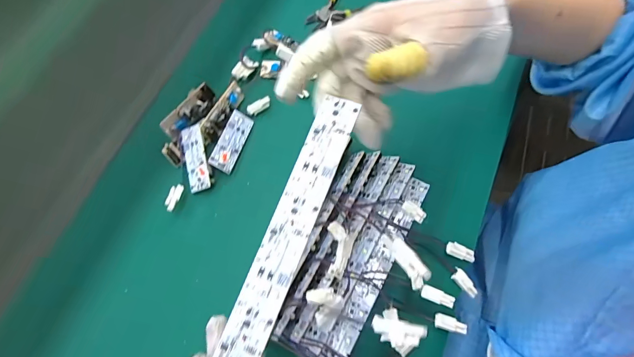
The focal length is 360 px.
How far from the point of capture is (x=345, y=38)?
236 millimetres

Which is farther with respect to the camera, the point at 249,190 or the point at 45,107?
the point at 45,107

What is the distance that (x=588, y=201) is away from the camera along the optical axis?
274 millimetres

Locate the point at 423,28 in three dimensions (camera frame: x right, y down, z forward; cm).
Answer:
(6.6, -9.3, 22.4)

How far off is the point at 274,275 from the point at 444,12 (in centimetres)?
19.0

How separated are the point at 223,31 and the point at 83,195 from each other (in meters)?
0.295

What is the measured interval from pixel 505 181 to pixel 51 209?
904mm

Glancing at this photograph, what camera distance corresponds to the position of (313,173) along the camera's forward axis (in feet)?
0.687

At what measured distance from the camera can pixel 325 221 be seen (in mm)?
329

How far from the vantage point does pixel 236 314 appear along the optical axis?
0.633 feet

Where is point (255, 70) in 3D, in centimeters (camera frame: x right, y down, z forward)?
(-6.8, -12.0, 40.3)

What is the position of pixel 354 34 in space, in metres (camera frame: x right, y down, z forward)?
(0.024, -0.094, 0.235)

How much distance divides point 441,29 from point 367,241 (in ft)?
0.605

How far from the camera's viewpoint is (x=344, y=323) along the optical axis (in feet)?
1.011

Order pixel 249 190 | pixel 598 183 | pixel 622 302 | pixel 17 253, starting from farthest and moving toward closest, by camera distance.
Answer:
1. pixel 17 253
2. pixel 249 190
3. pixel 598 183
4. pixel 622 302

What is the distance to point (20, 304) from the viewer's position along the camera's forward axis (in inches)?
16.07

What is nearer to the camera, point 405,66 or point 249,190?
point 405,66

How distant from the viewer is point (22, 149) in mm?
481

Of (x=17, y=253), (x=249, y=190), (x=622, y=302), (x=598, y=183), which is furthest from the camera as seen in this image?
(x=17, y=253)

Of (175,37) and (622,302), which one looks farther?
(175,37)

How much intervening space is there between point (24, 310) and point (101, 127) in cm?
24.8

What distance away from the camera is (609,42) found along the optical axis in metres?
0.299

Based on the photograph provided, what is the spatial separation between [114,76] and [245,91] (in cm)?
23.6
